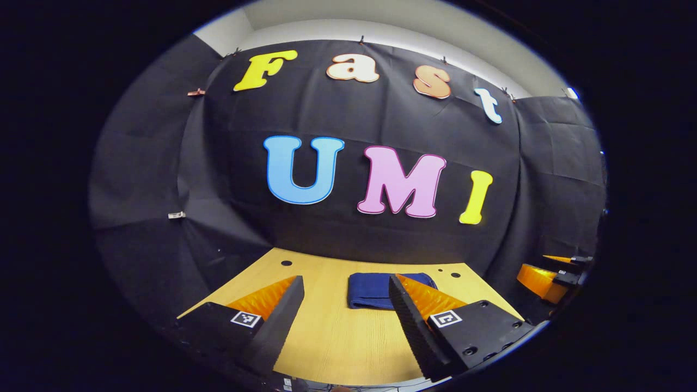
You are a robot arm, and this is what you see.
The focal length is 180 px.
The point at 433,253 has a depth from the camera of 78.2 centimeters.
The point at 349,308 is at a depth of 46.5 centimeters.
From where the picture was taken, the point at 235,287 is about 44.6 centimeters away.
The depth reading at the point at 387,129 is 63.8 centimeters.
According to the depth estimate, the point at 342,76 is 57.6 centimeters from the camera.
